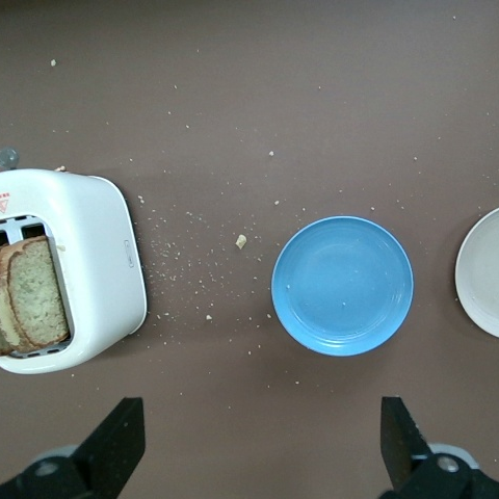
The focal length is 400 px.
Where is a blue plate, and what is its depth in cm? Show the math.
Pixel: (342, 278)
Edges: (271, 285), (413, 285)
Size in the image = 413 - 271 = 142 px
Actual size ≈ 19.7 cm
Depth = focal length · actual size / size in the image = 400 · 19.7 / 142 = 55.5 cm
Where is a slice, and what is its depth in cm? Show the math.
Pixel: (23, 290)
Edges: (12, 244), (37, 348)
Size in the image = √((37 - 12)² + (348 - 244)²) = 107 px
Actual size ≈ 10.2 cm
Depth = focal length · actual size / size in the image = 400 · 10.2 / 107 = 38.1 cm
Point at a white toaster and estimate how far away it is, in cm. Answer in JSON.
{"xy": [7, 207], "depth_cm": 41.7}
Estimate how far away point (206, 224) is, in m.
0.578
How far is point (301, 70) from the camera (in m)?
0.558
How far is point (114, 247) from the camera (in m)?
0.503
